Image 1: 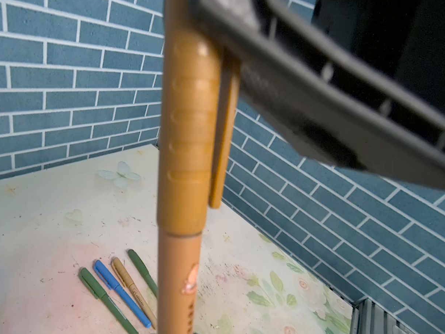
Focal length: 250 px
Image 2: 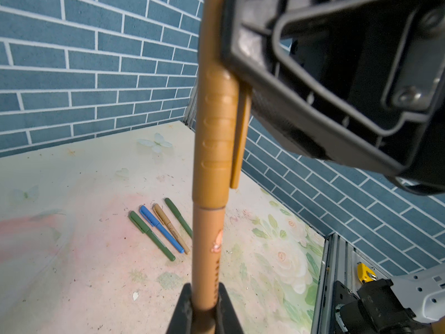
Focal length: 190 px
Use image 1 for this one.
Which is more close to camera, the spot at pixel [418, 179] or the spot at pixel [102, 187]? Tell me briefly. The spot at pixel [418, 179].
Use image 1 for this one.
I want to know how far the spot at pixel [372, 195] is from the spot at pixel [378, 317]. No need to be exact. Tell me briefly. Roughly 276 millimeters.
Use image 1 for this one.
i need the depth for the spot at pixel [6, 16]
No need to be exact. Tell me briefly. Around 329 millimeters.
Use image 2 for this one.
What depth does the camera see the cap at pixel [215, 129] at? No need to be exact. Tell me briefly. Approximately 57 millimeters.
